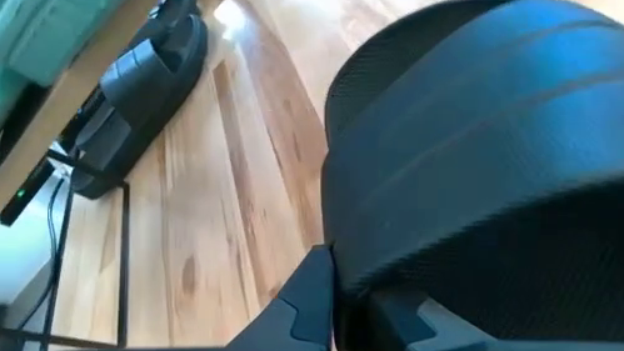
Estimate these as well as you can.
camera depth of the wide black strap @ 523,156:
7 centimeters
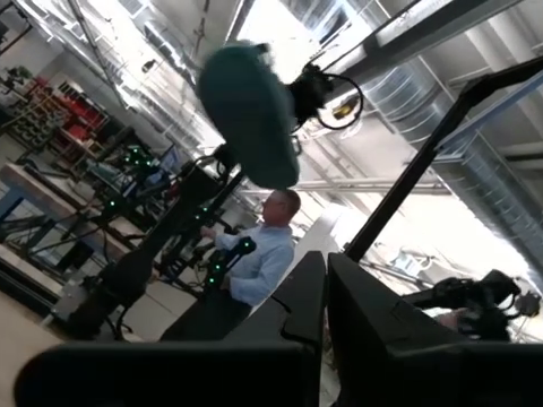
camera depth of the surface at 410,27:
169 centimeters
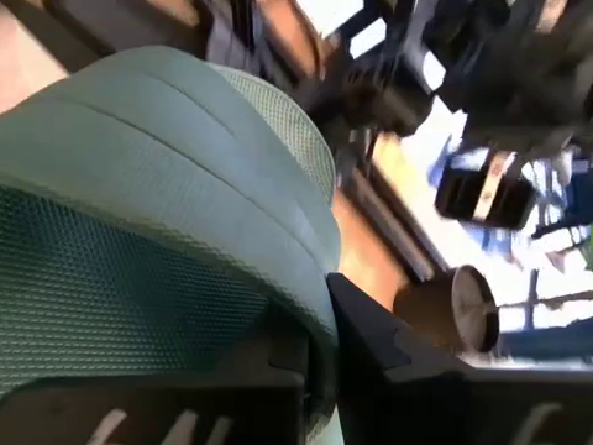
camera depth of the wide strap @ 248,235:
8 centimeters
